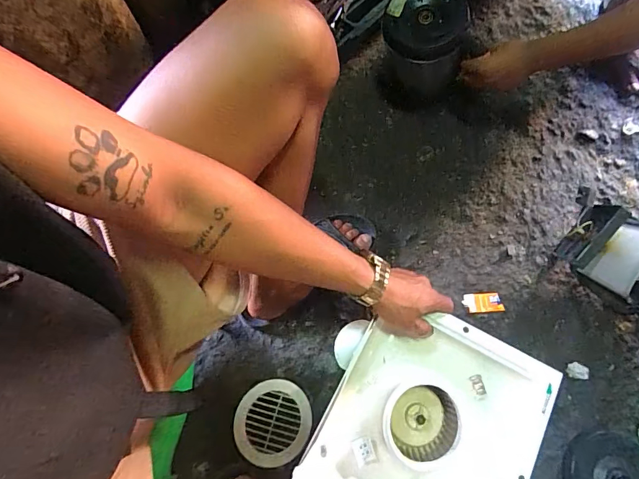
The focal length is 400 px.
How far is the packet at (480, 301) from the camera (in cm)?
73.3
